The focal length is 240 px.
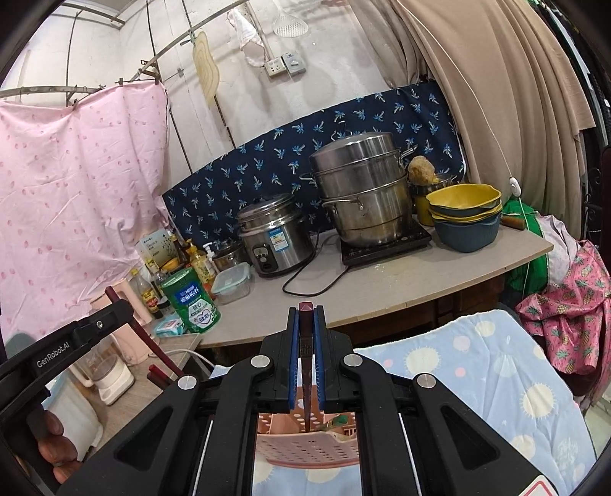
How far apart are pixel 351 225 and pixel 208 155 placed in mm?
864

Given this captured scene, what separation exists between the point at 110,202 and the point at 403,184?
1.149 meters

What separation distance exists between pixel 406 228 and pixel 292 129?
610 mm

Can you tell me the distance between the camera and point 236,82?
0.906 m

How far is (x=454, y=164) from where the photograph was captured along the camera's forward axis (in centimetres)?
75.6

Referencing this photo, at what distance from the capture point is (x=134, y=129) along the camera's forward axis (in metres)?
0.802

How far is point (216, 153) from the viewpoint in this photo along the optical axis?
106.1 centimetres

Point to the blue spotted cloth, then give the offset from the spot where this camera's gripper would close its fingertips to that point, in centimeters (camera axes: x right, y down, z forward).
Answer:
[489,378], offset (29.0, 15.8, 12.6)

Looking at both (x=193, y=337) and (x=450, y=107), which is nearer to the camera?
(x=193, y=337)

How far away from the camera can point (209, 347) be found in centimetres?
60.7

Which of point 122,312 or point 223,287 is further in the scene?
point 223,287

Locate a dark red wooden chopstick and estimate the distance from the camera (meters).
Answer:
(306, 343), 0.118 meters

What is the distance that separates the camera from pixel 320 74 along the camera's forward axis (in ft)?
2.859

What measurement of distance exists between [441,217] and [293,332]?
1.979 ft

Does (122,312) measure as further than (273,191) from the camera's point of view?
No

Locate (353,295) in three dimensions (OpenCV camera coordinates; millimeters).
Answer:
(117, 98, 589)

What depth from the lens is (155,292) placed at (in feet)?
2.915

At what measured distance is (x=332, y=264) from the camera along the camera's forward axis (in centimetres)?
79.8

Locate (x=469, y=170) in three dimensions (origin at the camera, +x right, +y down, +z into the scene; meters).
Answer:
(0.662, -0.351, 0.755)
